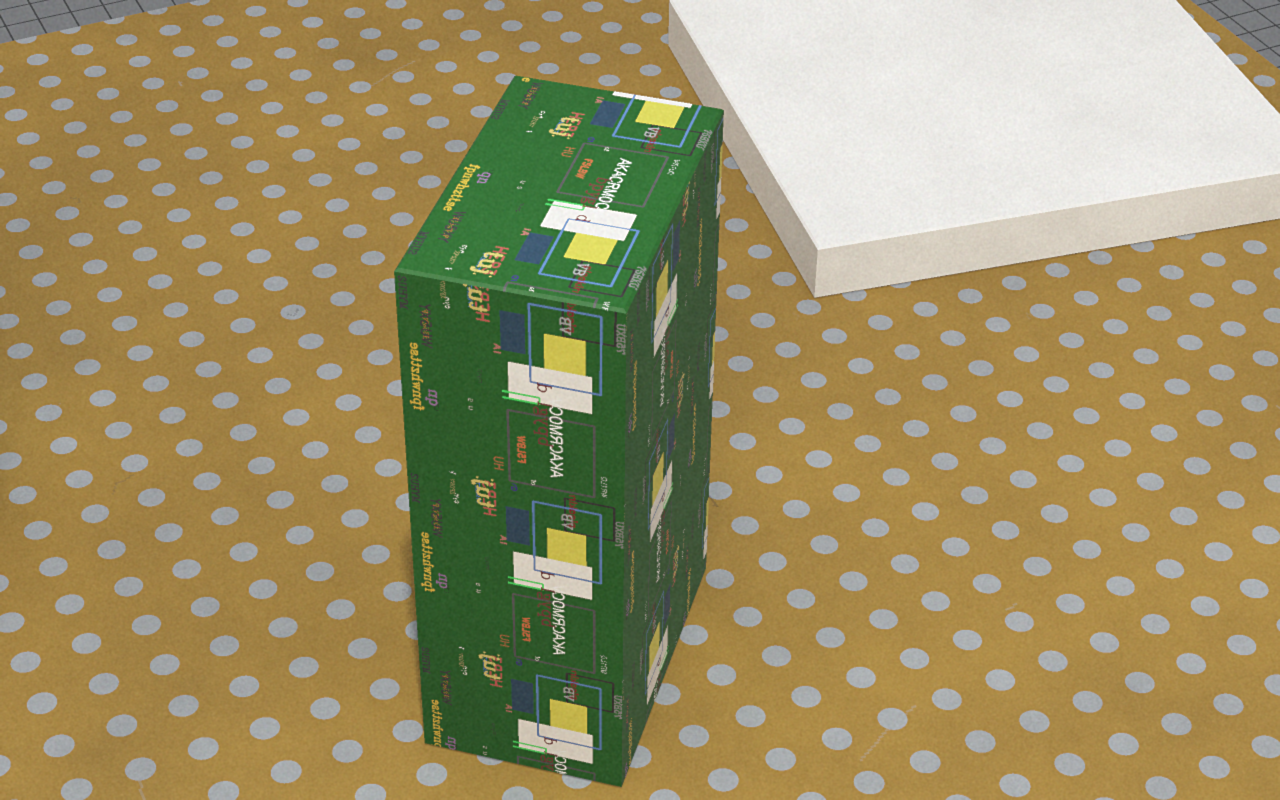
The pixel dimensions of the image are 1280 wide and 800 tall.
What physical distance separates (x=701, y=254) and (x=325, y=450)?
0.196 meters

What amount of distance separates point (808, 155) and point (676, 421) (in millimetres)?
258

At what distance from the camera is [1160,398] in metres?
0.832

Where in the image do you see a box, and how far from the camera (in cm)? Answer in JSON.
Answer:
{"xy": [561, 421], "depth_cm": 61.3}

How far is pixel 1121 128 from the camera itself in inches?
36.28

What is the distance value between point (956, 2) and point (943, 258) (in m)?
0.160

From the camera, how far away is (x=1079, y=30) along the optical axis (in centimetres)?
97.7

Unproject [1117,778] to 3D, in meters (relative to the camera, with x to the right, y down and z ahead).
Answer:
(0.137, 0.108, 0.698)

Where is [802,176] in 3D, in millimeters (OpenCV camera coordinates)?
(60, -82, 894)

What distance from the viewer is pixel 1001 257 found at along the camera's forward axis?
0.887 meters

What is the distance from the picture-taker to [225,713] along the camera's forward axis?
0.714 m

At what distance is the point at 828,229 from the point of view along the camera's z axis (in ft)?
2.848

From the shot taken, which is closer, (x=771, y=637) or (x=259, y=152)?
(x=771, y=637)

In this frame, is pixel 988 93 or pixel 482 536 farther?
pixel 988 93

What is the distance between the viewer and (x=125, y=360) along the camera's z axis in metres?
0.842

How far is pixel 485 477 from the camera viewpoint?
24.89 inches

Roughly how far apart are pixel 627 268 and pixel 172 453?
0.853ft
